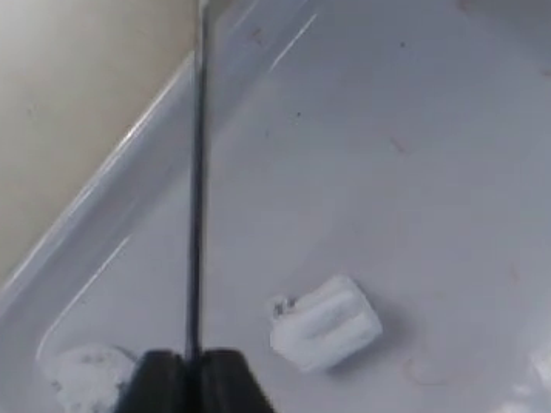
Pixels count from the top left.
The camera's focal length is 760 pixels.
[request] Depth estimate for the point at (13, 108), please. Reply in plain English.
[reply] The camera is 22.6 cm from the point at (13, 108).
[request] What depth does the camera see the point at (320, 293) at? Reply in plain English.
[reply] The point at (320, 293) sits about 20.0 cm away.
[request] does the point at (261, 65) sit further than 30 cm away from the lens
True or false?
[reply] false
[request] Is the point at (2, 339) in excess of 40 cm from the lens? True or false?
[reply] false
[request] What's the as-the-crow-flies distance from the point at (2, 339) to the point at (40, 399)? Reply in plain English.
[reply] Just about 2.1 cm.
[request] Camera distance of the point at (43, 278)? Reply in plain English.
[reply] Around 21.6 cm.
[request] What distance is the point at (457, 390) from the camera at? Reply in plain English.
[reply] It's 20.7 cm away.
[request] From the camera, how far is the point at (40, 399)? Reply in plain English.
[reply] 22.0 cm from the camera.
